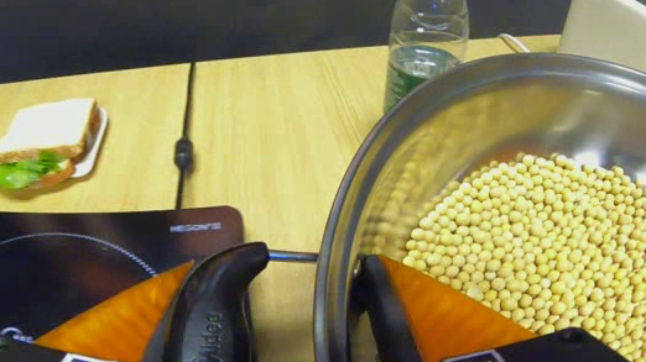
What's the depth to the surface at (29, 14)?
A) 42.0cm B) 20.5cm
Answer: A) 42.0cm
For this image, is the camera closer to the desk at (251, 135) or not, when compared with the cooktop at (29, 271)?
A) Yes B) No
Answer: B) No
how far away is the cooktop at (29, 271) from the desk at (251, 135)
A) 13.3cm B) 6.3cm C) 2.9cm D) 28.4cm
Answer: D) 28.4cm
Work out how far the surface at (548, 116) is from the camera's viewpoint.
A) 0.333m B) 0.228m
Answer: B) 0.228m
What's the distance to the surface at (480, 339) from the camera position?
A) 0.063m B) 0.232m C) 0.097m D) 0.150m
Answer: C) 0.097m
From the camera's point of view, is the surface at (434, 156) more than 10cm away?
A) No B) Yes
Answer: B) Yes
